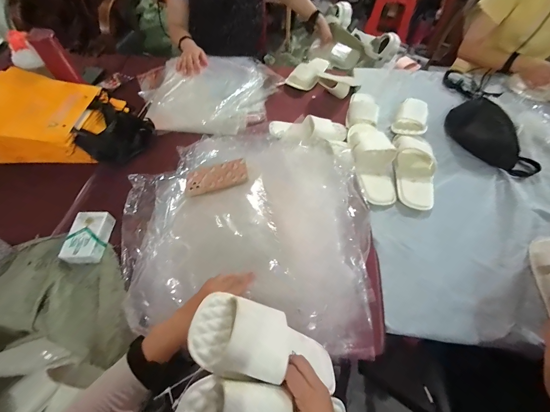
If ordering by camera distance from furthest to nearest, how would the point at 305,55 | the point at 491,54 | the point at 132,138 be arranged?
the point at 305,55, the point at 491,54, the point at 132,138

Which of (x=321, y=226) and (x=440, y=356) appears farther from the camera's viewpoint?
(x=440, y=356)

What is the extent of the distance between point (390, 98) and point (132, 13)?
5.212ft

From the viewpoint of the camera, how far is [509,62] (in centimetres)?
85.5

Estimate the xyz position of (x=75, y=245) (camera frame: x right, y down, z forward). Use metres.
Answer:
(-0.411, 0.081, 0.516)

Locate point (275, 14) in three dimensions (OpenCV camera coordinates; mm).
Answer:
(1, -1689, 2214)

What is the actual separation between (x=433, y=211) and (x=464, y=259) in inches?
4.91

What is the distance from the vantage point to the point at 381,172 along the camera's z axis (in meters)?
0.688

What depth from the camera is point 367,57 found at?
1.105 metres

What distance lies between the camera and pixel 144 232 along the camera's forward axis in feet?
1.840

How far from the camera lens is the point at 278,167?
0.570 m

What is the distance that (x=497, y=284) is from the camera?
20.13 inches

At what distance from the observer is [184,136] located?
751 millimetres

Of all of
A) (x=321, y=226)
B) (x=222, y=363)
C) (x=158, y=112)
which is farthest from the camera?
(x=158, y=112)

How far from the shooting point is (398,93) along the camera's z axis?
87.2 cm

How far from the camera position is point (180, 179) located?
64.2cm

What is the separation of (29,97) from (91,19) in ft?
3.352

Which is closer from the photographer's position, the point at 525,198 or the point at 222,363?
the point at 222,363

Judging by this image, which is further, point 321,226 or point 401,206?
point 401,206

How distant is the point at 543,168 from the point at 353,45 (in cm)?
86.8

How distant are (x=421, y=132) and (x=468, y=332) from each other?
20.56 inches

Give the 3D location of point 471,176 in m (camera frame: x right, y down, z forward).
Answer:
(0.519, -0.077, 0.665)

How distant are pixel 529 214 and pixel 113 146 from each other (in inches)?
41.65
